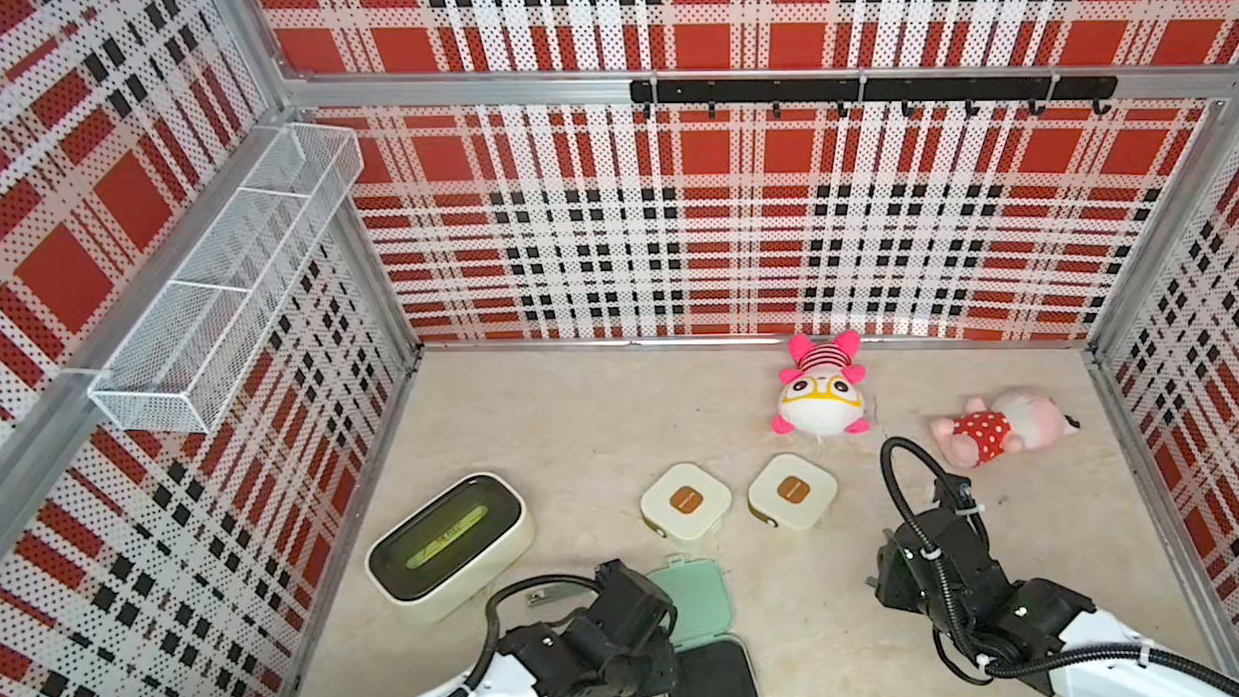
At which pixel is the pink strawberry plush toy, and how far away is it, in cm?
(1017, 421), 104.2 cm
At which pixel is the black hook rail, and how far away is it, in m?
(646, 91), 0.893 m
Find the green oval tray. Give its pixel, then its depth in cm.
(460, 542), 93.5 cm
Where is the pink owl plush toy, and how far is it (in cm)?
(821, 397), 107.3 cm
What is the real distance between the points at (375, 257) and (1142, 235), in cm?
116.7
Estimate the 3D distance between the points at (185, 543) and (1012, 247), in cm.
115.3
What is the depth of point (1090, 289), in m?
1.193
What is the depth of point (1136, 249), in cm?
112.5
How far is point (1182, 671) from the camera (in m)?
0.508
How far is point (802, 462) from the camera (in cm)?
105.5
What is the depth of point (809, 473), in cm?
105.2
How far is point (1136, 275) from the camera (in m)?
1.131
